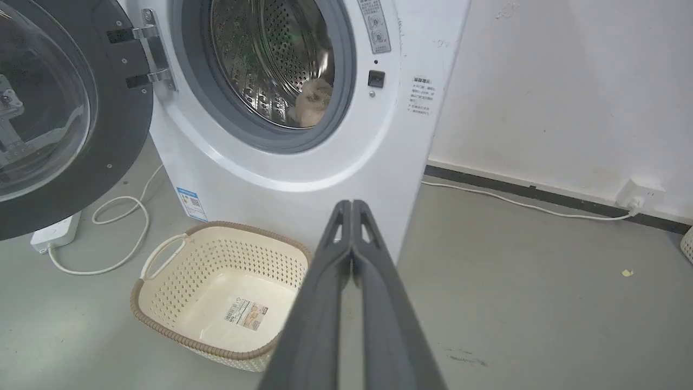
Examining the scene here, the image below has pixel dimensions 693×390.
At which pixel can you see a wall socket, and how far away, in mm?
[639,195], 785 mm

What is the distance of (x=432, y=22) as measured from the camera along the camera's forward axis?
0.986ft

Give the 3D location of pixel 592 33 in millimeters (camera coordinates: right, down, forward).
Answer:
(628, -406, 633)

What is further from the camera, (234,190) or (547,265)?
(547,265)

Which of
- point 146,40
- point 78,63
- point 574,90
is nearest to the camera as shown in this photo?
point 78,63

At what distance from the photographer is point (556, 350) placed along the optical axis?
0.550m

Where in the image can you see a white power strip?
(53, 232)

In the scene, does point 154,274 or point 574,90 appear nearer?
point 154,274

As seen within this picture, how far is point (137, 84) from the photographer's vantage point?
462 millimetres

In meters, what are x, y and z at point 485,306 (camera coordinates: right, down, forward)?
(0.340, 0.273, 0.629)

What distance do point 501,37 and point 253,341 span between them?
3.189 ft

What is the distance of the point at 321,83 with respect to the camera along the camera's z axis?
60.7 cm

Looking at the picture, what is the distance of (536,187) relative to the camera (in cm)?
90.1

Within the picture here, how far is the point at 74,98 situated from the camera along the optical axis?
39.2 cm

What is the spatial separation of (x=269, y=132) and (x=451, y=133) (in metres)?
0.637

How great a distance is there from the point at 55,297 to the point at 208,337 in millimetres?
411

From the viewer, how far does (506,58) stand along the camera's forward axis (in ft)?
2.393

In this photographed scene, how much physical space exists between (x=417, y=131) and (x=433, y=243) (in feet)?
1.594

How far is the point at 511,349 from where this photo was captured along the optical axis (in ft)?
1.816

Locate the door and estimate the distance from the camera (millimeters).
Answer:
(124, 116), 463 millimeters
